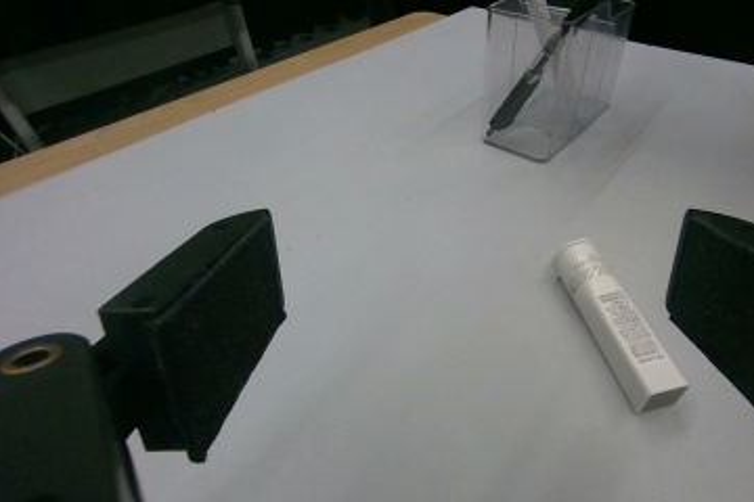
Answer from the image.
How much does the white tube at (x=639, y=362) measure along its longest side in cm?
About 9.0cm

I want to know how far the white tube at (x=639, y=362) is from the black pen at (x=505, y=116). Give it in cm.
About 21.2cm

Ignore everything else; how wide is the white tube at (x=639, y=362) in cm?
About 2.2cm

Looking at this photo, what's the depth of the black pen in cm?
About 34.0cm

